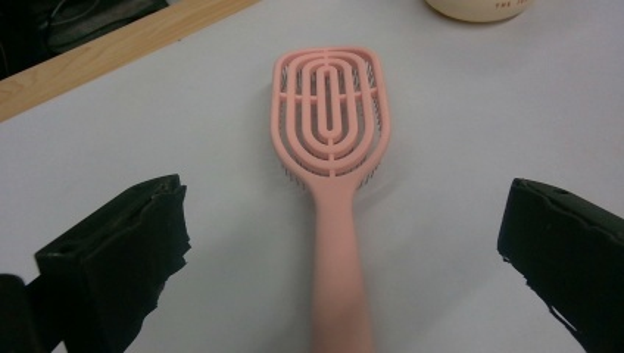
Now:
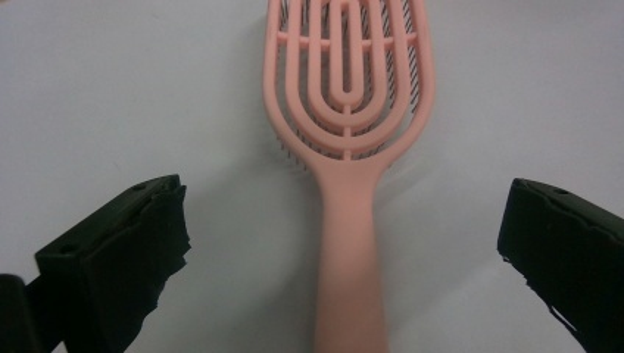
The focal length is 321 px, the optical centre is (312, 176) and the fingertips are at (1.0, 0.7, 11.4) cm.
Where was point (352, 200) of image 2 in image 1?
[337, 204]
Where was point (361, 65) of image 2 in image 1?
[339, 112]
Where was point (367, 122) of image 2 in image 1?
[345, 150]
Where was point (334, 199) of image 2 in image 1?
[324, 204]
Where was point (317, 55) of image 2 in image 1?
[307, 107]
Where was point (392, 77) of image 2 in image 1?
[361, 118]
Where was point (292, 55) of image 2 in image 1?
[290, 108]
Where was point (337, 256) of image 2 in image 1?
[328, 252]
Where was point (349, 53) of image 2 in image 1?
[330, 105]
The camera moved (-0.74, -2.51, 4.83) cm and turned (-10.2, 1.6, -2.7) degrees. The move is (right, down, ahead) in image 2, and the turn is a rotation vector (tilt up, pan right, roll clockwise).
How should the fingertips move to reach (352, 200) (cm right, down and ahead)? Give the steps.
Same point in image 1: (337, 204)
Lens distortion: small
Corrected for the turn = (337, 204) rotated by (10.2, -1.6, 2.7) degrees = (328, 148)
Disparity in y = 148 − 200 = -52 px
Pixels from centre = 148 − 176 = -28 px
Depth = (focal length × move down − pixels from centre × move ahead) ÷ disparity = (321 × (-2.51) − (-28) × 4.83) ÷ (-52) = (-805.71 − (-135.24)) ÷ (-52) = -670.47 ÷ (-52) = 12.9 cm
Right of the camera = (x − centre x) × depth ÷ focal length = (352 − 312) × 12.9 ÷ 321 = 1.6 cm
Down from the camera = (y − centre y) × depth ÷ focal length = (200 − 176) × 12.9 ÷ 321 = 1.0 cm
From the fingertips = (right, down, depth) − fingertips = (1.6, 1.0, 12.9) − (1.0, 0.7, 11.4) = (0.6, 0.3, 1.5) cm
If I closed now, would that point be between the fingertips? maybe
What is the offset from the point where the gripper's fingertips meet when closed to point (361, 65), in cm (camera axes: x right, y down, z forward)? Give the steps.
Same point in image 1: (339, 112)
Lens distortion: small
Corrected for the turn = (339, 112) rotated by (10.2, -1.6, 2.7) degrees = (336, 51)
Disparity in x = 336 − 361 = -25 px
Pixels from centre = 336 − 312 = 24 px
Depth = (focal length × move right − pixels from centre × move ahead) ÷ disparity = (321 × (-0.74) − 24 × 4.83) ÷ (-25) = (-237.54 − 115.92) ÷ (-25) = -353.46 ÷ (-25) = 14.1 cm
Right of the camera = (x − centre x) × depth ÷ focal length = (361 − 312) × 14.1 ÷ 321 = 2.2 cm
Down from the camera = (y − centre y) × depth ÷ focal length = (65 − 176) × 14.1 ÷ 321 = -4.9 cm
From the fingertips = (right, down, depth) − fingertips = (2.2, -4.9, 14.1) − (1.0, 0.7, 11.4) = (1.2, -5.6, 2.7) cm
If I closed now, would that point be between the fingertips? no
